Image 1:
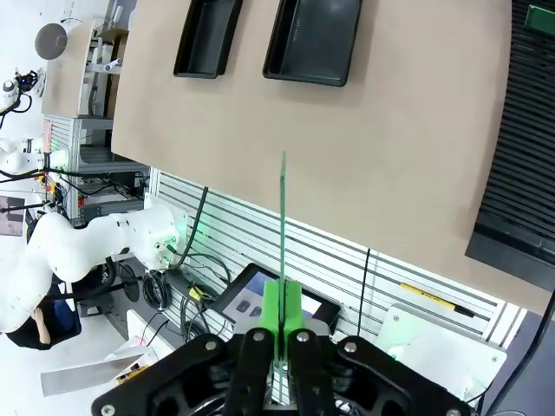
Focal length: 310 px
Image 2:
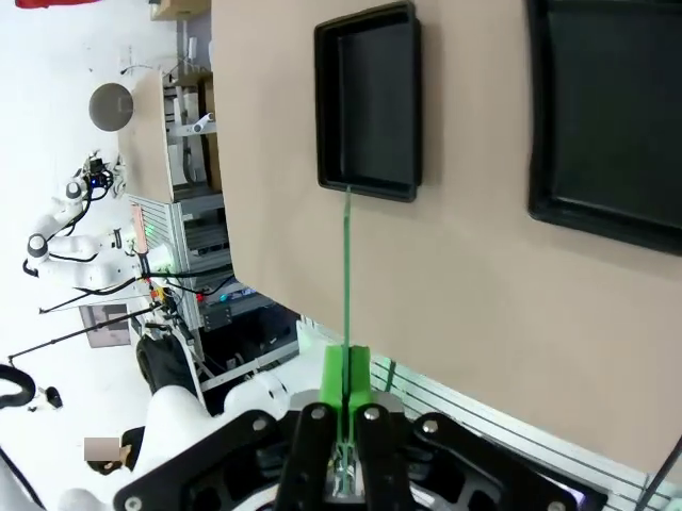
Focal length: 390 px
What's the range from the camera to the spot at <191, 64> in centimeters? Around 273 centimetres
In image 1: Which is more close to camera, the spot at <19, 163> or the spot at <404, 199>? The spot at <404, 199>
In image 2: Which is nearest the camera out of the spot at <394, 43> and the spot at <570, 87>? The spot at <570, 87>
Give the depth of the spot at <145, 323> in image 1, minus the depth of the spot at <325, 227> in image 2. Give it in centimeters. 56 centimetres
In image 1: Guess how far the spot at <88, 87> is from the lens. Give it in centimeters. Around 201 centimetres
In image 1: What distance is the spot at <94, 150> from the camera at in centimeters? Around 207 centimetres
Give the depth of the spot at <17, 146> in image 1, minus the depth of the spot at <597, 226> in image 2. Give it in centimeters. 157 centimetres
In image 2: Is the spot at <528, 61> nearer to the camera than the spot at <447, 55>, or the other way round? The spot at <528, 61>
